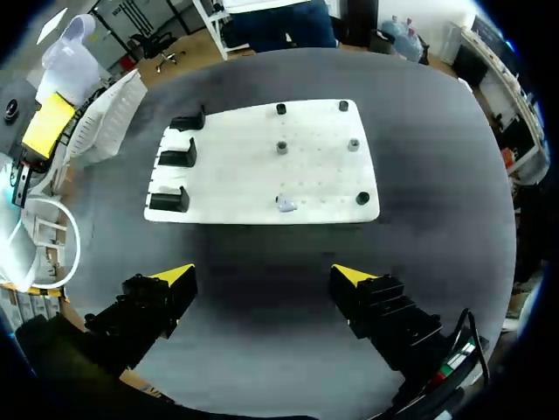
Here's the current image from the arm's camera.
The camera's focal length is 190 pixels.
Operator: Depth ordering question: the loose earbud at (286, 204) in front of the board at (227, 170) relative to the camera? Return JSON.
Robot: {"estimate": true}
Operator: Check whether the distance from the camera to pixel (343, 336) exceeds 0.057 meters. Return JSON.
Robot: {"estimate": true}
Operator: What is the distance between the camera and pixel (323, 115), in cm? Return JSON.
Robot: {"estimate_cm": 20.6}
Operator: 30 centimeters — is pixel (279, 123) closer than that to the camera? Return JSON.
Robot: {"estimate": true}
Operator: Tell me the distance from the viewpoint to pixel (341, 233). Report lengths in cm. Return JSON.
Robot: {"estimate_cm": 17.3}
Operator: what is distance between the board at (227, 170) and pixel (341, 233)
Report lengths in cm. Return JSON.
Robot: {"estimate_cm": 14.5}
